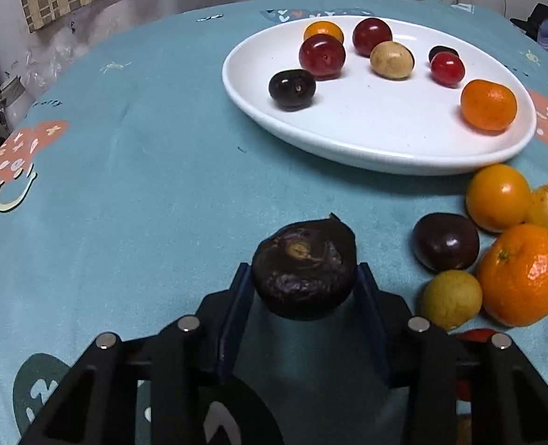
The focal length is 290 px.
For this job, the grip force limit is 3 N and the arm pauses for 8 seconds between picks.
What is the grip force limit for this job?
The grip force limit is 3 N.

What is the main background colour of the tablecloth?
Teal blue

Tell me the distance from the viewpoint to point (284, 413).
About 9.4cm from the camera.

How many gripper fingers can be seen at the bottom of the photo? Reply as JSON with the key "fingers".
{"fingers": 2}

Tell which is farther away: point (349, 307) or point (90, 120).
The more distant is point (90, 120).

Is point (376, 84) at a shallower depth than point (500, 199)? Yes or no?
No.

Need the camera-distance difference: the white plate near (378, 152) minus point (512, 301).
It's 4.2cm deeper.

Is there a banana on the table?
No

